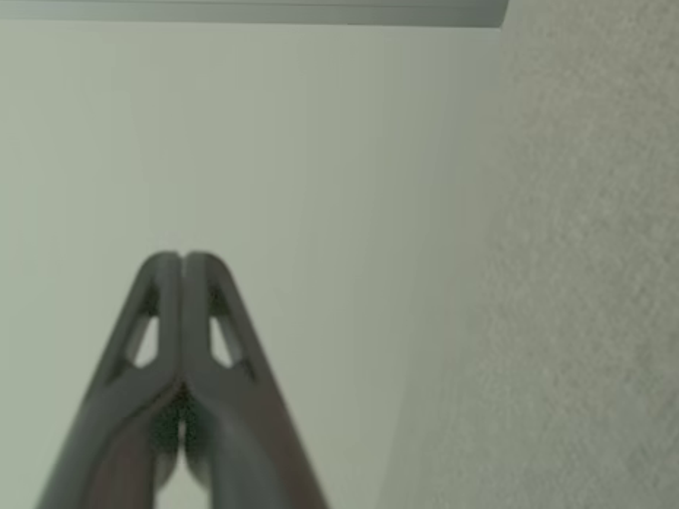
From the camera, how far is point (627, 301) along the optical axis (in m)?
0.26

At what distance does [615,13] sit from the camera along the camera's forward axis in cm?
27.6

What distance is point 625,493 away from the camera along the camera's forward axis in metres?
0.26

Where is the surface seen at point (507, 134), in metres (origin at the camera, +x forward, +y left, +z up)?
(0.374, -0.080, 0.059)

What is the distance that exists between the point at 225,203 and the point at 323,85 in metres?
0.17

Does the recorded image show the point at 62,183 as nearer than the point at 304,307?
Yes

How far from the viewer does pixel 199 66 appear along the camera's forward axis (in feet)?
2.27

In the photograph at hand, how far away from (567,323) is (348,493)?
2.843ft

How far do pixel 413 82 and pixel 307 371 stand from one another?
0.41m

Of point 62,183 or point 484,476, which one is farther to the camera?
point 62,183

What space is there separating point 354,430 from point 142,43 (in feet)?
1.99

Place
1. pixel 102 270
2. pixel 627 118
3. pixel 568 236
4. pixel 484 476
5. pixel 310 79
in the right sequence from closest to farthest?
pixel 627 118 < pixel 568 236 < pixel 484 476 < pixel 310 79 < pixel 102 270

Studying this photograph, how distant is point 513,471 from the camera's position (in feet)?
1.13

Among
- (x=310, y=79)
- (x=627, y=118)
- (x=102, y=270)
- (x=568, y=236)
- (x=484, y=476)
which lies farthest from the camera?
(x=102, y=270)

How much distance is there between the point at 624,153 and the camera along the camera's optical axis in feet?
0.88

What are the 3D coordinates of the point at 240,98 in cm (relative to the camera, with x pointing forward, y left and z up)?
(71.6, 10.0, 15.9)

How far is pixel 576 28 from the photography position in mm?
308

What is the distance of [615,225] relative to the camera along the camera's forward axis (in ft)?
0.89

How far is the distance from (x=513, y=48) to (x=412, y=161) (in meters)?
0.41

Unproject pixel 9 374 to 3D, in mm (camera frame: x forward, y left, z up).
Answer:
(908, 442, -163)

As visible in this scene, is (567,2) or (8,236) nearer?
(567,2)

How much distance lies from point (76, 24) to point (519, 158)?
0.47m

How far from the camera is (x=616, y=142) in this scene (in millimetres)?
271
